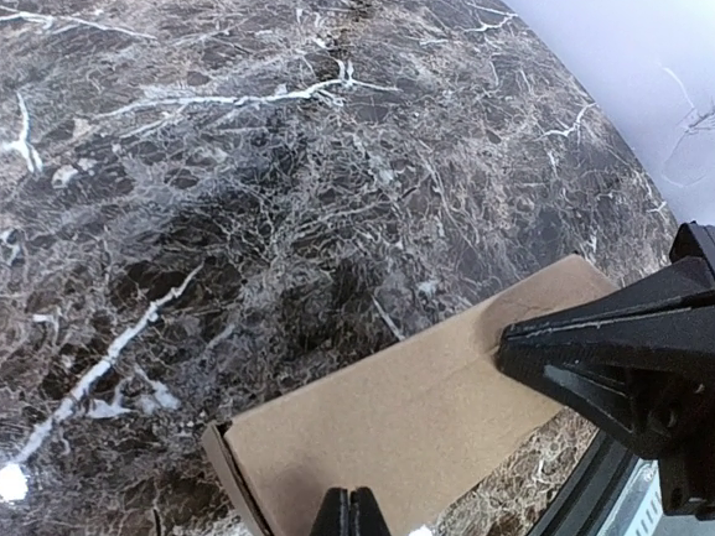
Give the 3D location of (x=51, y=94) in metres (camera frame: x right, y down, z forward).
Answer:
(-0.195, -0.113, 0.208)

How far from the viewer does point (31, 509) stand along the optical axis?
0.424 feet

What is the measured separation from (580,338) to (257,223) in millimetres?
174

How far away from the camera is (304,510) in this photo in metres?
0.10

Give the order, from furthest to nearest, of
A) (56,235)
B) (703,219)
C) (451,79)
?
1. (703,219)
2. (451,79)
3. (56,235)

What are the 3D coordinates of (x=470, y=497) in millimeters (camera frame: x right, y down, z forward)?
(66, 131, 214)

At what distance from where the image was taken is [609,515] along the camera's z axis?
0.798 ft

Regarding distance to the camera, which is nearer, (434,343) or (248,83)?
(434,343)

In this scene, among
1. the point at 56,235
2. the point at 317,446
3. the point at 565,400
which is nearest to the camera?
the point at 317,446

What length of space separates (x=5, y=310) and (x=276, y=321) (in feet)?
0.47

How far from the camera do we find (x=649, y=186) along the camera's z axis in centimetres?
47.6

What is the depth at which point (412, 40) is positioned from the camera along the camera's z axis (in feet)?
1.21

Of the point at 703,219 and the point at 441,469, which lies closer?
the point at 441,469

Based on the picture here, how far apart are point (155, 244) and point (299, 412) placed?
138mm

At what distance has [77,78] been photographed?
219 millimetres

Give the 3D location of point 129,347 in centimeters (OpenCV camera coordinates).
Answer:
(-10.8, 3.7, 17.9)

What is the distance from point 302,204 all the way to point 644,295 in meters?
0.19

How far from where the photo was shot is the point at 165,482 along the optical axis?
0.16 m

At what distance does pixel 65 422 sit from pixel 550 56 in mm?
649

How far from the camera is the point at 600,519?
24.0cm

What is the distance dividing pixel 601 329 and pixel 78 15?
380mm

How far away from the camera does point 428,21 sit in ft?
1.32
